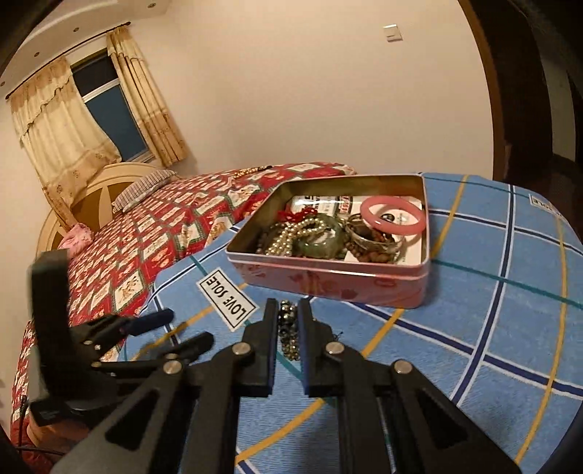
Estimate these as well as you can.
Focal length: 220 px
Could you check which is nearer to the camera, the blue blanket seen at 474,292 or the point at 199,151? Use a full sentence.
Between the blue blanket seen at 474,292 and the point at 199,151, the one closer to the camera is the blue blanket seen at 474,292.
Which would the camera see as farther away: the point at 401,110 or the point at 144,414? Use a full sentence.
Comparing the point at 144,414 and the point at 401,110, the more distant object is the point at 401,110.
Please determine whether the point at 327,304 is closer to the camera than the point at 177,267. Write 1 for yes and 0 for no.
1
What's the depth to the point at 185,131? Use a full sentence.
The point at 185,131 appears at a camera distance of 1950 mm.
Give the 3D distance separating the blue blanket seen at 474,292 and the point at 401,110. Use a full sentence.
The real-world distance between the blue blanket seen at 474,292 and the point at 401,110 is approximately 1192 mm.
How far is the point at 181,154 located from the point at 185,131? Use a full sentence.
The Euclidean distance from the point at 181,154 to the point at 185,131 measures 307 mm.
